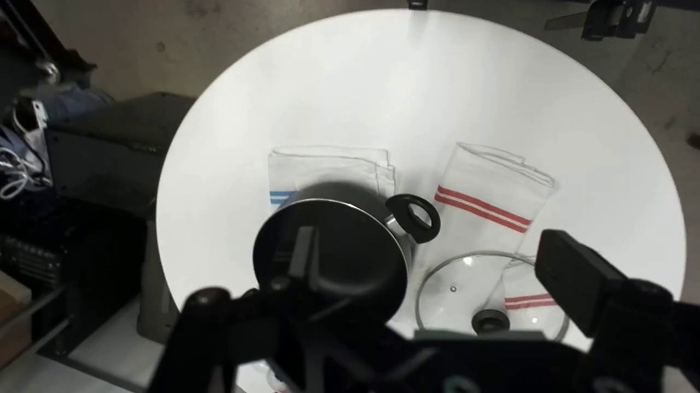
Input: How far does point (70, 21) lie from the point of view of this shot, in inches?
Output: 61.8
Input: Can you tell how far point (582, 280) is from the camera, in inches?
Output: 5.1
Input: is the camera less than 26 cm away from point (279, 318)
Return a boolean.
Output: True
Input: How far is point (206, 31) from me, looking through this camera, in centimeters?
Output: 146.6
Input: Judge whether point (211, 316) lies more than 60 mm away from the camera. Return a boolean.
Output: True
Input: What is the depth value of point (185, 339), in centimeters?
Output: 9.2
